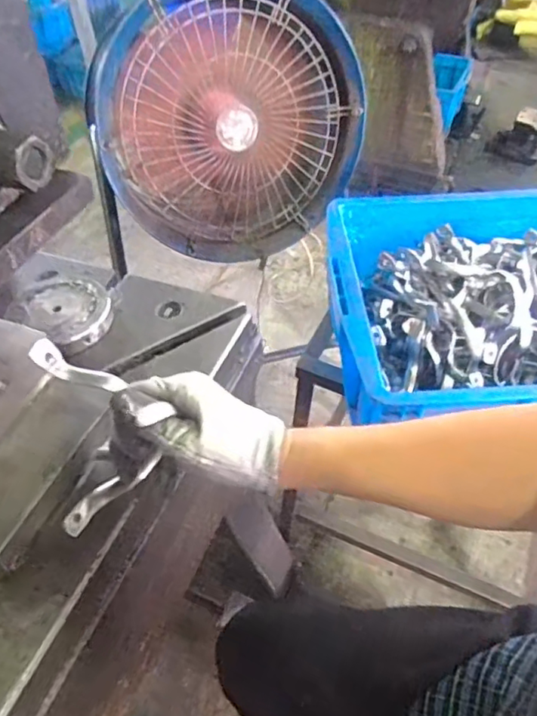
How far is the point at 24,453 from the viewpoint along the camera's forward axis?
407 millimetres

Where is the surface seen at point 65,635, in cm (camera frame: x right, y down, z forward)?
(-13.2, 18.0, 37.0)

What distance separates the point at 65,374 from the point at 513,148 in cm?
218.5

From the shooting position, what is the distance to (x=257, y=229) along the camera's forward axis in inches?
40.77

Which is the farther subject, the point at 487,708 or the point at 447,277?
the point at 447,277

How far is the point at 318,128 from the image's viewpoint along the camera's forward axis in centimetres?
98.9

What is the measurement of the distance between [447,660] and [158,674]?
731 millimetres

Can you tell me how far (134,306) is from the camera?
54.3 cm

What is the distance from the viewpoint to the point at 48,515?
38.6 centimetres

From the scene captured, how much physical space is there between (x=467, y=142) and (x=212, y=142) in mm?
1485

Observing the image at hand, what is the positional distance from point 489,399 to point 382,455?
9.28 inches

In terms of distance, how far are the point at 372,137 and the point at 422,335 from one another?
1350 mm

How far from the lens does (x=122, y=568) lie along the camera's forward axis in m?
0.410

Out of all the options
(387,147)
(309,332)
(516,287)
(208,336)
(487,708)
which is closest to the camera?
(487,708)

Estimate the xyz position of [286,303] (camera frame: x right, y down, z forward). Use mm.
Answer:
(52, -158, 1642)

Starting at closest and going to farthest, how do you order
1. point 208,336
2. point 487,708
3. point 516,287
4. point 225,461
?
point 225,461
point 487,708
point 208,336
point 516,287

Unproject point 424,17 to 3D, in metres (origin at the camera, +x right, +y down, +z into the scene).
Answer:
(0.451, -0.987, 1.657)

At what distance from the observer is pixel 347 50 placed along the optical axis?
37.58 inches

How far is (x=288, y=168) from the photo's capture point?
100.3 cm

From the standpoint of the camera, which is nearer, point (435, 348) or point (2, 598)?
point (2, 598)

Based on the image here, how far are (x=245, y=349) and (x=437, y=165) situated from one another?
157.1 cm

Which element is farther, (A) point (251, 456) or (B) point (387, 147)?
(B) point (387, 147)

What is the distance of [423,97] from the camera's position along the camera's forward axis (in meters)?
1.721
